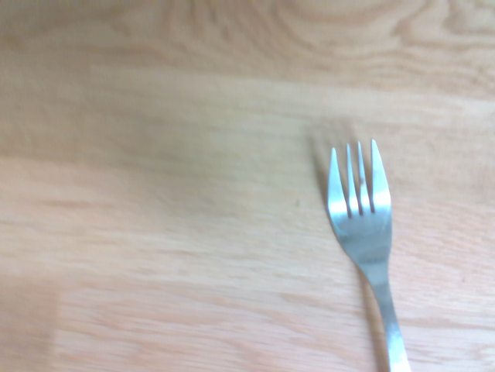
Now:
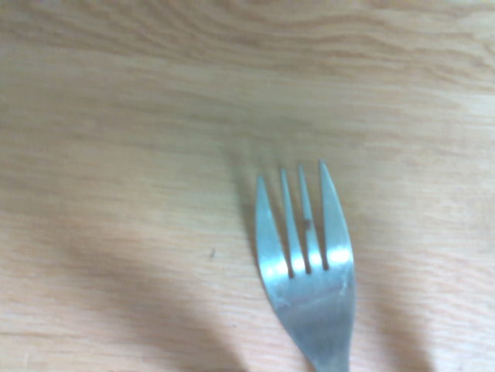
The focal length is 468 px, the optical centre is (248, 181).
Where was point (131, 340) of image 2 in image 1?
[245, 257]
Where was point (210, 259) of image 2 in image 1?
[296, 206]
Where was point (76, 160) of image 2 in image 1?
[213, 142]
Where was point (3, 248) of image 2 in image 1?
[167, 196]
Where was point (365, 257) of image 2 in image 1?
[399, 206]
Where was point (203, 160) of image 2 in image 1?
[292, 142]
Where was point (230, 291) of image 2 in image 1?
[309, 227]
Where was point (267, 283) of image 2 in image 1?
[334, 220]
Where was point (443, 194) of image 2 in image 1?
[451, 165]
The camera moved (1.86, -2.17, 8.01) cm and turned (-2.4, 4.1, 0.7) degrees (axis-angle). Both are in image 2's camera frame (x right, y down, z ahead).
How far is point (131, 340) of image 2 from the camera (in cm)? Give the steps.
In image 1: (245, 257)
Lens distortion: small
With the camera's turn undone = (245, 257) rotated by (2.4, -4.1, -0.7) degrees = (212, 237)
Shift in y = 237 - 340 = -103 px
Pixels from centre = 237 - 181 = 56 px
Depth = (focal length × move down - pixels from centre × move ahead) / shift = (468 × (-2.17) - 56 × 8.01) / (-103) = (-1015.56 - 448.56) / (-103) = -1464.12 / (-103) = 14.2 cm
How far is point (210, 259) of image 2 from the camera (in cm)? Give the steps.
In image 1: (296, 206)
Lens distortion: small
With the camera's turn undone = (296, 206) rotated by (2.4, -4.1, -0.7) degrees = (262, 186)
Shift in y = 186 - 259 = -73 px
Pixels from centre = 186 - 181 = 5 px
Depth = (focal length × move down - pixels from centre × move ahead) / shift = (468 × (-2.17) - 5 × 8.01) / (-73) = (-1015.56 - 40.05) / (-73) = -1055.61 / (-73) = 14.5 cm
